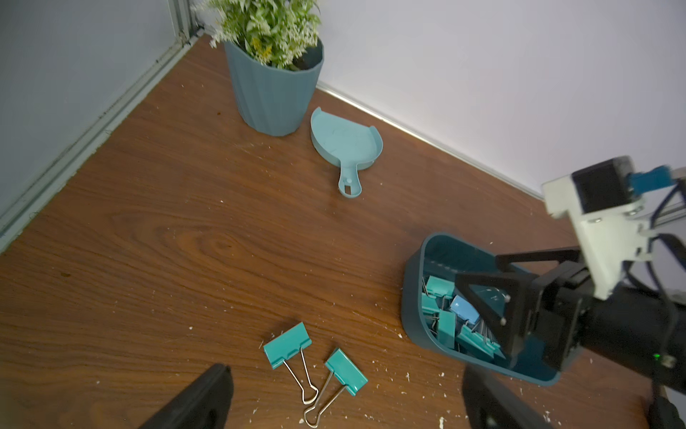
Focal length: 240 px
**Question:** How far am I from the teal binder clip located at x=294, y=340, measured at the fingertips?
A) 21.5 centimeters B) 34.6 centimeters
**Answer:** A) 21.5 centimeters

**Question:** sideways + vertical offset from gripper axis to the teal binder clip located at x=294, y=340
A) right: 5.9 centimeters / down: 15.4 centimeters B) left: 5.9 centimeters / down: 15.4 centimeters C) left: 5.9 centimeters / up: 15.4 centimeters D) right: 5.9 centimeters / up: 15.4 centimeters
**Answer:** B) left: 5.9 centimeters / down: 15.4 centimeters

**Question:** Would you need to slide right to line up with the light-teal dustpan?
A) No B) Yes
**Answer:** B) Yes

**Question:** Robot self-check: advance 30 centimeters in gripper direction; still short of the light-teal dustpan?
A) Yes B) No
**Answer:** A) Yes

